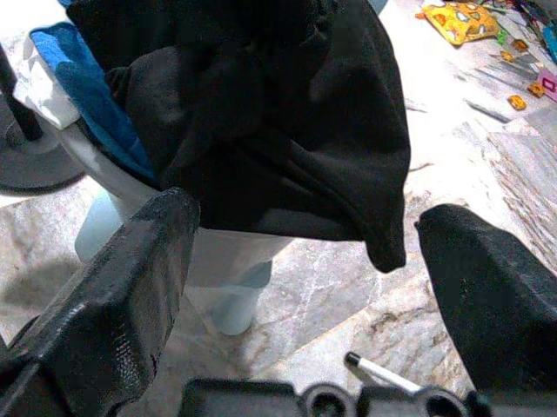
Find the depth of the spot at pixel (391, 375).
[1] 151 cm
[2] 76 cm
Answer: [2] 76 cm
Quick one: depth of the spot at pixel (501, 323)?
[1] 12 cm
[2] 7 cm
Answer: [2] 7 cm
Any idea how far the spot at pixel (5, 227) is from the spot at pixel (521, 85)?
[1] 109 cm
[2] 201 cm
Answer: [2] 201 cm
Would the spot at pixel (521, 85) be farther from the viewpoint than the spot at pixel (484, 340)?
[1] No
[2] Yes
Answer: [2] Yes
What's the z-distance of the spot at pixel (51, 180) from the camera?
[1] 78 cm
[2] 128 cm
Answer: [1] 78 cm
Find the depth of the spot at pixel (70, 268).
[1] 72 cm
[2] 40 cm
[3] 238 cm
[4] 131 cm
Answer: [1] 72 cm
